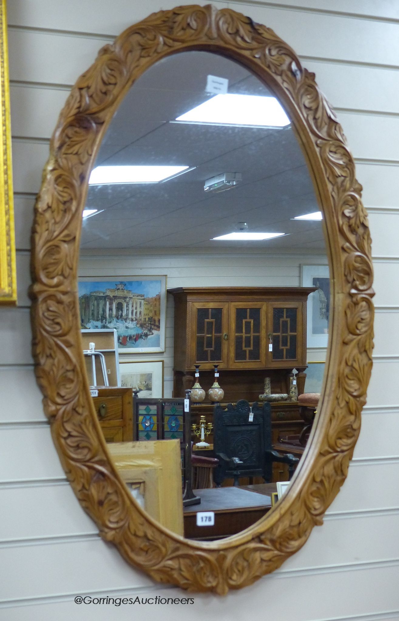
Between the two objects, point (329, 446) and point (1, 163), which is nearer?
point (1, 163)

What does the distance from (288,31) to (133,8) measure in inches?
15.7

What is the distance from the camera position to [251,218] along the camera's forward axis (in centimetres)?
152

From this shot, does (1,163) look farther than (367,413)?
No

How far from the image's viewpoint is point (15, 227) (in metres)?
1.31

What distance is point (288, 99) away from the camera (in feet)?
4.94

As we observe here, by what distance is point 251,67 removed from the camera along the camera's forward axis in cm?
147

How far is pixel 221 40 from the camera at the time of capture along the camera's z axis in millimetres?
1434

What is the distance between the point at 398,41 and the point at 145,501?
4.51 ft

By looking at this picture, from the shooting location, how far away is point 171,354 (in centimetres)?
143

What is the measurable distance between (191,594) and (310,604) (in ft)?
1.09

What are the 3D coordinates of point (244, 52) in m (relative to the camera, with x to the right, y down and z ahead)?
(0.11, -0.61, 1.45)

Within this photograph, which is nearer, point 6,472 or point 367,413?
point 6,472

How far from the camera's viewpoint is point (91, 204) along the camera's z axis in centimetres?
135

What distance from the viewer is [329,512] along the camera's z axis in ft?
5.11

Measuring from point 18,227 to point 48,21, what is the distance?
47 cm

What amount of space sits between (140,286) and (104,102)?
409 mm

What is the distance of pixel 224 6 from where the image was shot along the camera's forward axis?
58.7 inches

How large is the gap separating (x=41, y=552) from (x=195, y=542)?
336 millimetres

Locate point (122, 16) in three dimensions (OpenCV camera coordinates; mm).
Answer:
(-177, -675, 1415)

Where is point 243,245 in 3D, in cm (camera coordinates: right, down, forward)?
(11, -16, 152)
